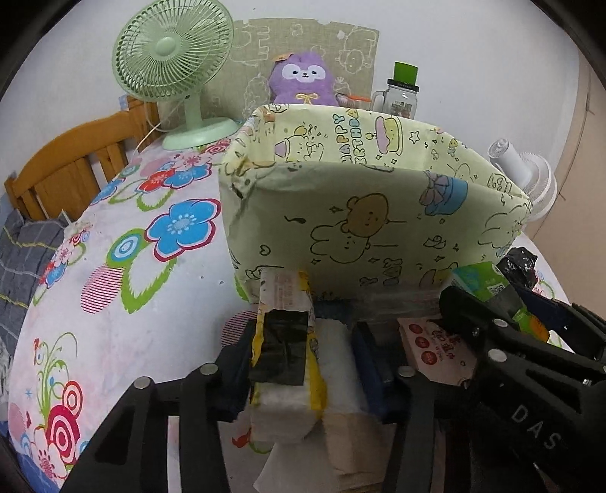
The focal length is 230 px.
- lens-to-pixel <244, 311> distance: 0.15 m.
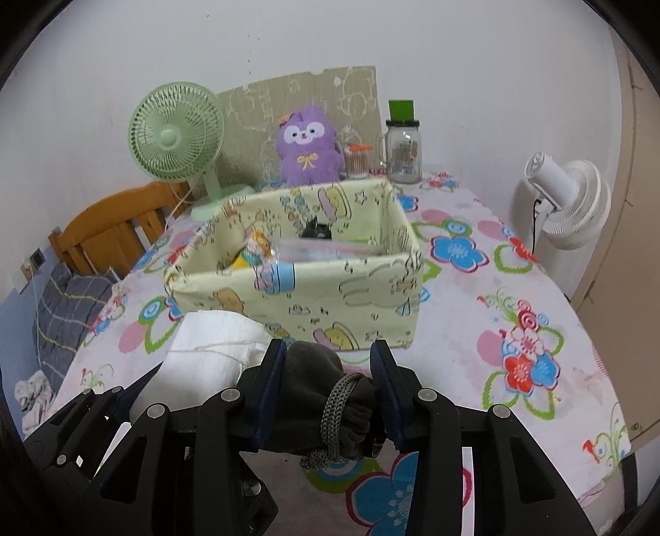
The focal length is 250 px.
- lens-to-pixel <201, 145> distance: 0.38 m.
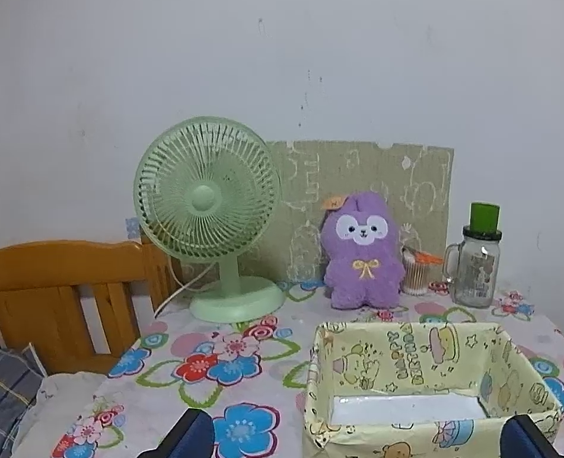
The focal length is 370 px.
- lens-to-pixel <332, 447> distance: 0.20 m.
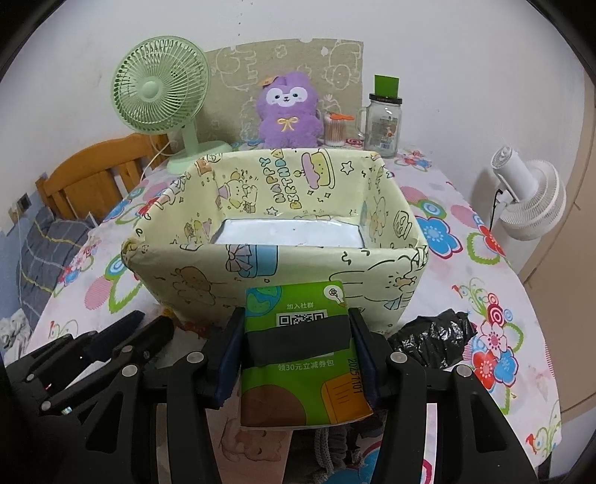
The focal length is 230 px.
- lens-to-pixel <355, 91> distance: 0.45 m.
